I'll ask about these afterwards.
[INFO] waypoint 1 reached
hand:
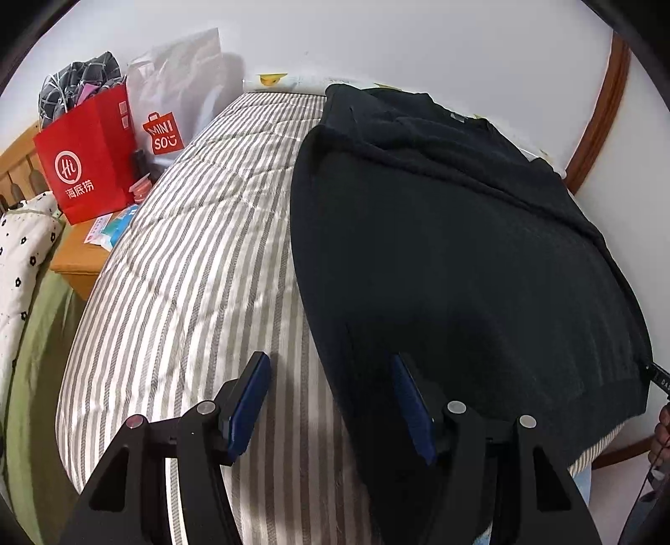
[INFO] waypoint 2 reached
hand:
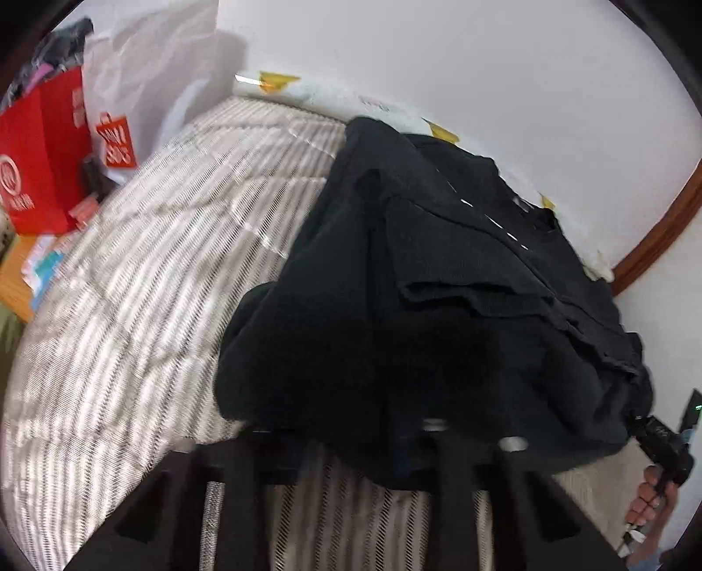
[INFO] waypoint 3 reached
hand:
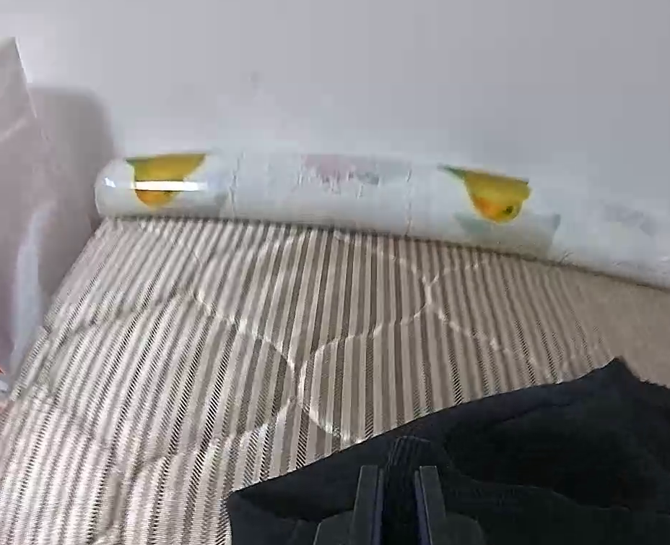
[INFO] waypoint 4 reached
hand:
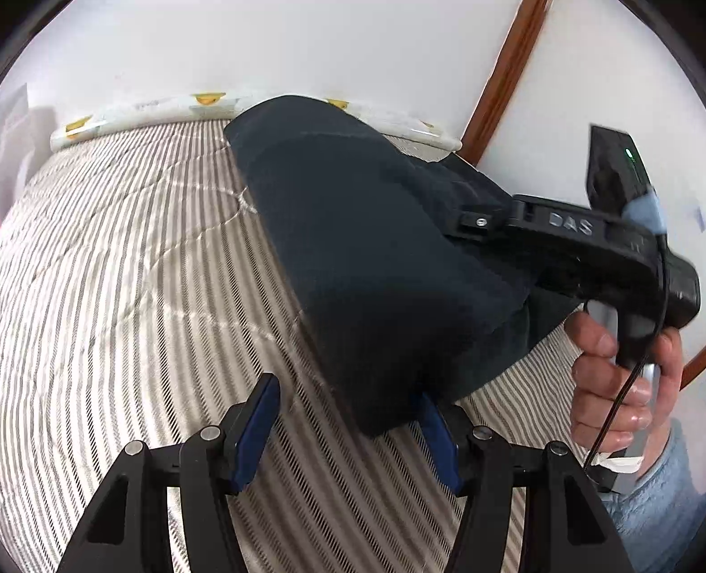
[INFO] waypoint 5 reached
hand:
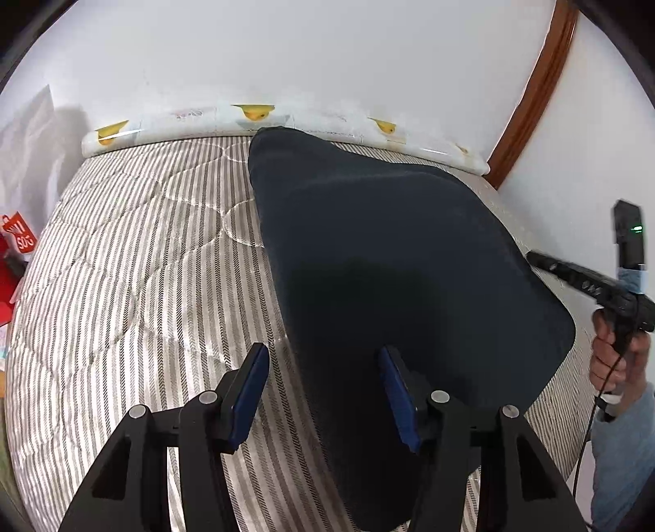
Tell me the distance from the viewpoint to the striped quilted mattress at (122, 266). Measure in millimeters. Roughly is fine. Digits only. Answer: 165
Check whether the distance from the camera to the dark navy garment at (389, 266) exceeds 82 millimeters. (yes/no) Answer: yes
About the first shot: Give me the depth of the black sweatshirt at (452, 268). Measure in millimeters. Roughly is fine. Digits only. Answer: 166
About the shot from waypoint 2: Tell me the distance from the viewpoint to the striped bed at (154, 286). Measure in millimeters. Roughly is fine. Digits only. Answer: 116
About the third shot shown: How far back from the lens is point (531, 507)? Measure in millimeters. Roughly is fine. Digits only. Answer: 137
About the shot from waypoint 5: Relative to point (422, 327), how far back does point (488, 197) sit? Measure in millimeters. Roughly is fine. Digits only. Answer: 306
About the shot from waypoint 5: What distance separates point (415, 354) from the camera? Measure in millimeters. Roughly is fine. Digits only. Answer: 146
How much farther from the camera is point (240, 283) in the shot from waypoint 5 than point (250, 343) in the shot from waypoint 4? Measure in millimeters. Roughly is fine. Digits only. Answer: 44
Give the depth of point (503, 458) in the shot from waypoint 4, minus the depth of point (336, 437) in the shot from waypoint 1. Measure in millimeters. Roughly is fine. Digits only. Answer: -48
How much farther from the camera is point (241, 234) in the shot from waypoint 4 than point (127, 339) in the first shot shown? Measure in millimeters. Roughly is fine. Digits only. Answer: 83
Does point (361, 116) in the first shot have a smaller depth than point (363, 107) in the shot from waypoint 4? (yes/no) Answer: yes
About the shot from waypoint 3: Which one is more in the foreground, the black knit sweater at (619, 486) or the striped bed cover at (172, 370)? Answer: black knit sweater
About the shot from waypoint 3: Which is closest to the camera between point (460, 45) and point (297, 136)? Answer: point (460, 45)
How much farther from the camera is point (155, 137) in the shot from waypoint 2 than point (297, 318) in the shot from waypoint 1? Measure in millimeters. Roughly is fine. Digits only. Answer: 104
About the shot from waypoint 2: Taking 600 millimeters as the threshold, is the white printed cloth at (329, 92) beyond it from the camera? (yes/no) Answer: no
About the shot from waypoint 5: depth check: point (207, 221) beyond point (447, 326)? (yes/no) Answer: yes
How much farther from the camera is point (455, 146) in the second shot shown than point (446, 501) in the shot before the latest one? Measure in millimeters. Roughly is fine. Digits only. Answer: 176
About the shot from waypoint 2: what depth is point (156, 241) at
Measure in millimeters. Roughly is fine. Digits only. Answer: 128
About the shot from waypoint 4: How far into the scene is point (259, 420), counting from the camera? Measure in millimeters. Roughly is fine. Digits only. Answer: 86
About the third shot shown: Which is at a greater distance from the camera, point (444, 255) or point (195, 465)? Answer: point (444, 255)
